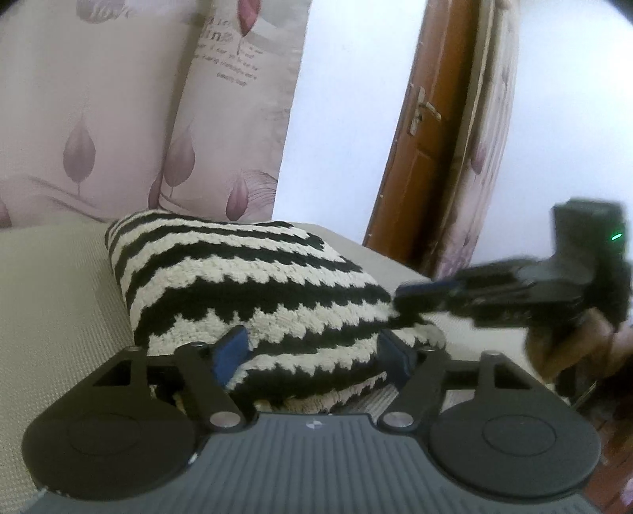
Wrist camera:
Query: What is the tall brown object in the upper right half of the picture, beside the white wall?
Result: It is a wooden door.
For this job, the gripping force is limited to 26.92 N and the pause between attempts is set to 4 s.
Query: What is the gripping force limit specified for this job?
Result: The gripping force limit is 26.92 N.
Query: Distance of point (506, 176) from the lens? Report lengths in centimetres. Round it. Don't use digits.
Result: one hundred twenty-four centimetres
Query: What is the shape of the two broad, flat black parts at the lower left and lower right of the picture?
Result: They are round, like discs.
Query: Say the depth of point (491, 74). Report lengths in centimetres. Round it. Don't use digits.
Result: ninety centimetres
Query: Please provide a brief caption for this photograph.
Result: Striped cushion before a robotic gripper
Query: Relative to the camera, is point (119, 57) nearer than the brown wooden door @ (419, 131)? True or false?
Result: true
